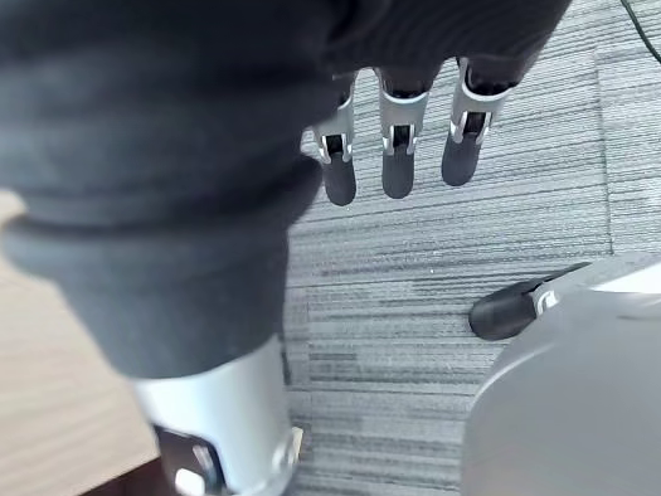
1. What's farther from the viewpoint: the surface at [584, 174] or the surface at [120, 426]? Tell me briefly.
Looks like the surface at [584, 174].
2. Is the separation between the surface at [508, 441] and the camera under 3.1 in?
No
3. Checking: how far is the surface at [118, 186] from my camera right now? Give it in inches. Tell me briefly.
Maybe 1.8 in.
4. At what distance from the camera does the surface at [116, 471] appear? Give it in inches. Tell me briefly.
Around 16.4 in.
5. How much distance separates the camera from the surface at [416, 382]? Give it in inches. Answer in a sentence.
Its depth is about 22.9 in.
